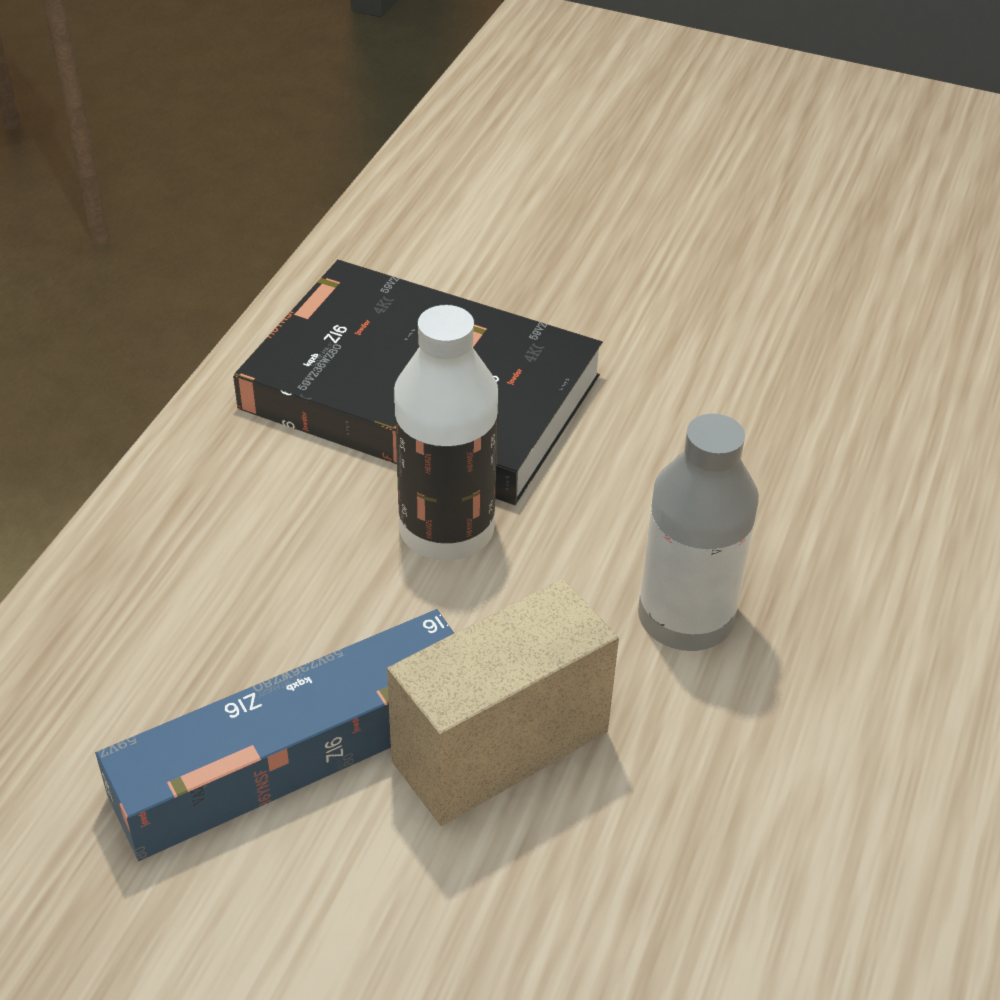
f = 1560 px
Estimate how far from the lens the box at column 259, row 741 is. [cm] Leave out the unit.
78.6
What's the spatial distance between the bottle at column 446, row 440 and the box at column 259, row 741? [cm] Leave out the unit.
19.5
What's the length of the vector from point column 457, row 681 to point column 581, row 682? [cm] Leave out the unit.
6.9
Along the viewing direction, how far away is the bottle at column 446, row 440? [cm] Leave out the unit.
86.0
